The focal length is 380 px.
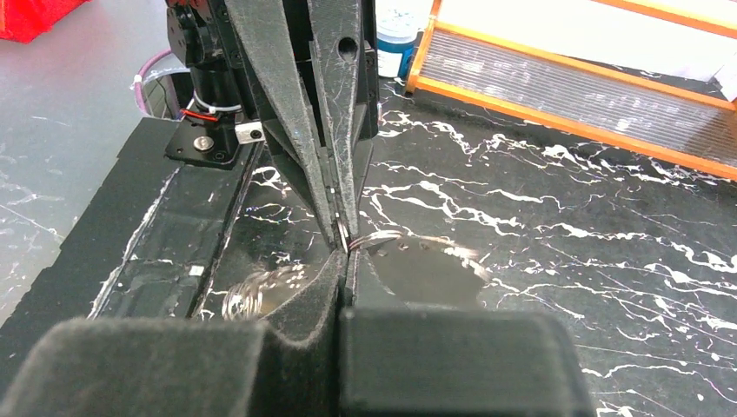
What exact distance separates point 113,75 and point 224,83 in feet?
0.558

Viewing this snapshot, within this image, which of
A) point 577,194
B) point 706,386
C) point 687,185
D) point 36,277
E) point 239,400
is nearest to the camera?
point 239,400

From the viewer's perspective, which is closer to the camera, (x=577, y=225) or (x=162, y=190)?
(x=162, y=190)

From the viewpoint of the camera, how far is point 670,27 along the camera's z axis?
62.5 cm

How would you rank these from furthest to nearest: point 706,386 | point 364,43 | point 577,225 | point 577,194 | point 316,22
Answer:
point 577,194, point 577,225, point 706,386, point 364,43, point 316,22

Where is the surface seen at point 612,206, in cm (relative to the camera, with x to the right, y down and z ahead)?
(28.0, -0.7, 43.1)

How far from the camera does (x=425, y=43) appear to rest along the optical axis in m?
0.513

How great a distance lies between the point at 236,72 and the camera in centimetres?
37.7

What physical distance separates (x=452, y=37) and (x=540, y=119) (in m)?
0.212

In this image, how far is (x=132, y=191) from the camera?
0.349 metres

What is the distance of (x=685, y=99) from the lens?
57.7 centimetres

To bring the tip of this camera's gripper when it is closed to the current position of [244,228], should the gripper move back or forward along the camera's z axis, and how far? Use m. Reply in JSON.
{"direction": "forward", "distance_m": 0.195}

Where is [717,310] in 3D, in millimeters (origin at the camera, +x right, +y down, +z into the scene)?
(340, 96, 364)

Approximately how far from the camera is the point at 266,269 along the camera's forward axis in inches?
12.68

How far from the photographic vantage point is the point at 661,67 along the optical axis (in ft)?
2.160

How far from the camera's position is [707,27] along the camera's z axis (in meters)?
0.392

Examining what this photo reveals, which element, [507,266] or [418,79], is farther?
[418,79]

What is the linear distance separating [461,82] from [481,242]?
0.263 metres

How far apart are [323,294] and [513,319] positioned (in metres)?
0.068

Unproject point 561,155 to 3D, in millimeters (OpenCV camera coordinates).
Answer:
(243, -72, 474)

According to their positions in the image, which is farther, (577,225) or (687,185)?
(687,185)

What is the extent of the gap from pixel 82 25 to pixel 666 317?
0.762 metres

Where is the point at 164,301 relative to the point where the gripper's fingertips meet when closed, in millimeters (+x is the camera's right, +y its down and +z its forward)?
(-154, 53, 146)

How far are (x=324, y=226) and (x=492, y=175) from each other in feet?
1.082

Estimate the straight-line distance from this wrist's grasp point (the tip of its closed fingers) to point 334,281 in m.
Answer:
0.043

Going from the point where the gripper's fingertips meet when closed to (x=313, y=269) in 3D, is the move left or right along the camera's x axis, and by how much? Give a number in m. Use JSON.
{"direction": "left", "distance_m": 0.041}

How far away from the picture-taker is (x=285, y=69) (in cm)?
14.5
